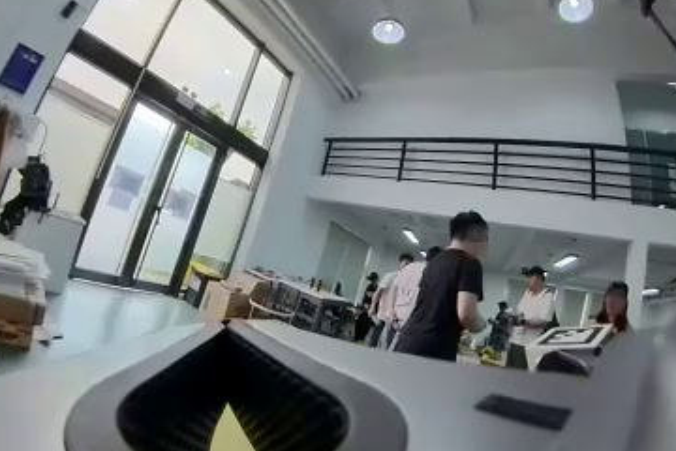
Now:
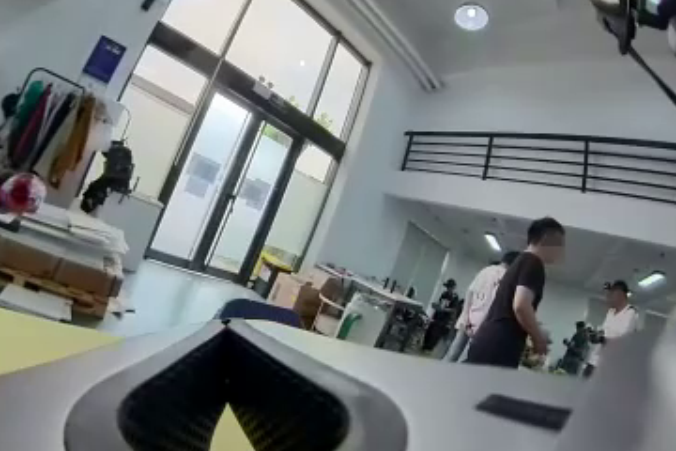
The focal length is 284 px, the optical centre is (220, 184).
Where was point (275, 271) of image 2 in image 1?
[204, 280]
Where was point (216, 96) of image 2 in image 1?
[139, 107]
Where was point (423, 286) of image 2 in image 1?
[348, 282]
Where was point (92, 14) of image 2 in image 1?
[10, 20]
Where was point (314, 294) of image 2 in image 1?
[244, 299]
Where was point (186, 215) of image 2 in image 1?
[111, 229]
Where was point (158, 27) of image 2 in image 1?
[79, 35]
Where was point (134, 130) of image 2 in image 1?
[51, 144]
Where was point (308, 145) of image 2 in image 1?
[232, 153]
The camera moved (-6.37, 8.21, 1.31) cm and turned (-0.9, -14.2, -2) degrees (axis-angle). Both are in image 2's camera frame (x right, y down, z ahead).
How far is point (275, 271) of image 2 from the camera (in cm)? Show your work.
Same point in image 1: (204, 280)
Lens distortion: small
With the camera's turn undone = (204, 280) rotated by (0.9, 14.2, 2) degrees = (272, 277)
Parallax in y = 277 - 271 = 6 px, too small to triangulate
Estimated depth ~ 370.9 cm
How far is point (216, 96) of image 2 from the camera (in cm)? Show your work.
Same point in image 1: (139, 107)
Lens distortion: small
With the camera's turn undone = (139, 107) rotated by (0.9, 14.2, 2) degrees = (214, 104)
Parallax in y = 104 - 96 = 8 px, too small to triangulate
Estimated depth ~ 361.4 cm
